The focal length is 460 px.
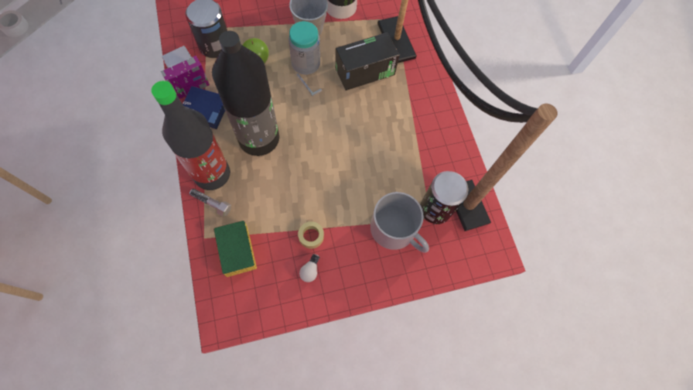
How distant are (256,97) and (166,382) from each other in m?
1.26

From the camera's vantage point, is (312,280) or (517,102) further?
(312,280)

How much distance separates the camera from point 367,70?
98.0cm

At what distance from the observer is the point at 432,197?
0.82 m

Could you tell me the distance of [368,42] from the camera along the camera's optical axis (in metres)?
0.98

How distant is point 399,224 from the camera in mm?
911

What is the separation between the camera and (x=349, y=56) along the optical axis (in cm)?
96.8

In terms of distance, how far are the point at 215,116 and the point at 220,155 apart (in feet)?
0.47

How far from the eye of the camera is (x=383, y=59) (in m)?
0.97

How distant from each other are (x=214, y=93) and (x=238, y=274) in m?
0.39

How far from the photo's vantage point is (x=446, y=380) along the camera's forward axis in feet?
5.37

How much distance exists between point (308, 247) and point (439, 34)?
1.65 metres

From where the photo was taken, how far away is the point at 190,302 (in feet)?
5.58

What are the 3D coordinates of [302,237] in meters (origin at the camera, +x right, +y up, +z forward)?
(-0.084, -0.082, 0.879)

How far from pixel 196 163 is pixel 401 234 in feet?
1.33

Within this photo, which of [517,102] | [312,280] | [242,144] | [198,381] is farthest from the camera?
[198,381]

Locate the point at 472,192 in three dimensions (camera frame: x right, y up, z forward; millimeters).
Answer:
(237, 5, 863)

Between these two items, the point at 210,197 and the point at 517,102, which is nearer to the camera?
the point at 517,102

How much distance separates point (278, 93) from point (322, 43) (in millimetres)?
167

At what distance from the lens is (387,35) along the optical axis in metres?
0.99

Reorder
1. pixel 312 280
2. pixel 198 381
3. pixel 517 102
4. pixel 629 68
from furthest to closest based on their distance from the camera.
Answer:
pixel 629 68, pixel 198 381, pixel 312 280, pixel 517 102

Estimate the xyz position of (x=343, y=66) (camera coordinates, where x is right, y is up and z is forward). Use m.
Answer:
(-0.006, 0.270, 0.965)
